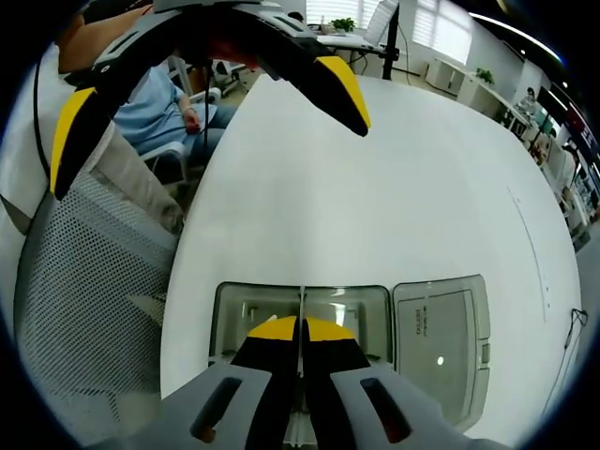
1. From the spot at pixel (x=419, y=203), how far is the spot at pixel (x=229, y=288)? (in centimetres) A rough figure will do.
I'd say 22 centimetres.
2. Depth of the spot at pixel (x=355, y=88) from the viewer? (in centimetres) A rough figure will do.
It's about 8 centimetres away.
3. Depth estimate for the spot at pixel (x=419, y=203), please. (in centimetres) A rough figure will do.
Somewhere near 21 centimetres.
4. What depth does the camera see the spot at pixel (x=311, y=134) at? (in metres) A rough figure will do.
The camera is 0.28 metres from the spot at pixel (x=311, y=134).
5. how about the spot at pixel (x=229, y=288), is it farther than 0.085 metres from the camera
yes
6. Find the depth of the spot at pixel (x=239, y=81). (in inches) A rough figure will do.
Somewhere near 83 inches.
